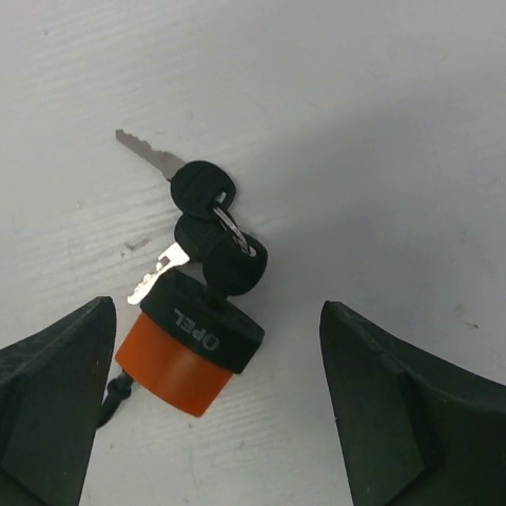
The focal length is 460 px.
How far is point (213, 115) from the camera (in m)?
0.176
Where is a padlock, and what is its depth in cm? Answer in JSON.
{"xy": [193, 342], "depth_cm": 16.4}
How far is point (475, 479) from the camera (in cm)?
6.0
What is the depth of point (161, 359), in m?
0.166
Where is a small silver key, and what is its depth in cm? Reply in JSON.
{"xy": [174, 257], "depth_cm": 18.1}
